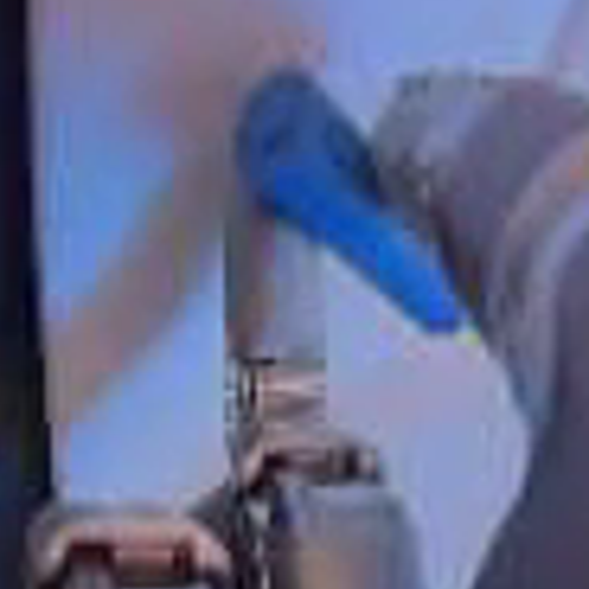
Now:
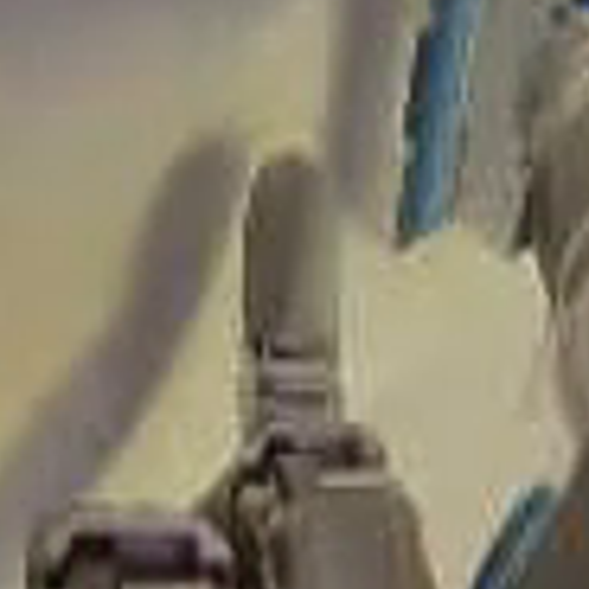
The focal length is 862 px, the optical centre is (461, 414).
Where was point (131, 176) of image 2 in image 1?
[404, 41]
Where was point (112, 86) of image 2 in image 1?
out of view
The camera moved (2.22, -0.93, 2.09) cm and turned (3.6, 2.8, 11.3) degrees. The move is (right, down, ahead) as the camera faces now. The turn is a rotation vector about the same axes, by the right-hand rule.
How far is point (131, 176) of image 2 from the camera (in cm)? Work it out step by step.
In image 1: (404, 41)
Lens distortion: too large to triangulate
Estimated depth ~ 11.4 cm
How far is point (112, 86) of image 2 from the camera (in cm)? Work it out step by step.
In image 1: out of view, so can't triangulate
Estimated depth ~ 10.4 cm
